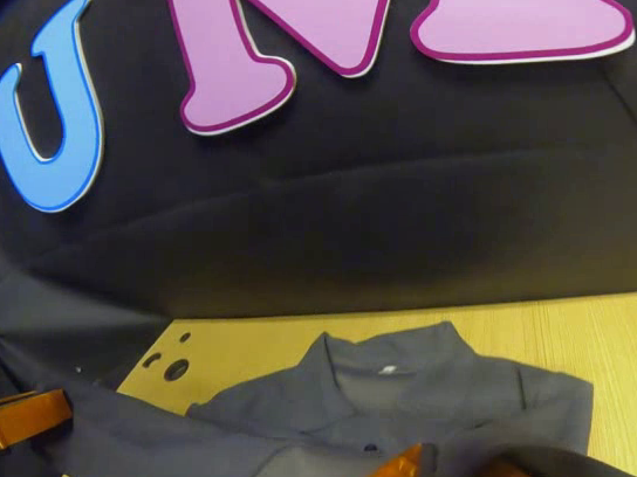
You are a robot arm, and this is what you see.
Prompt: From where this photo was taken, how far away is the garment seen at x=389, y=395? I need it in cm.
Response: 35.2

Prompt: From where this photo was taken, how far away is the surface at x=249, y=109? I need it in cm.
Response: 29.6

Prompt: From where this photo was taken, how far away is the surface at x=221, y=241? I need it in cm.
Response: 45.0

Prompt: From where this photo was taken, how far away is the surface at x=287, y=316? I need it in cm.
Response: 57.8

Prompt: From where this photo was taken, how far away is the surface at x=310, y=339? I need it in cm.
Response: 51.3

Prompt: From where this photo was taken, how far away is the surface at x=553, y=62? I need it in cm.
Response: 19.7

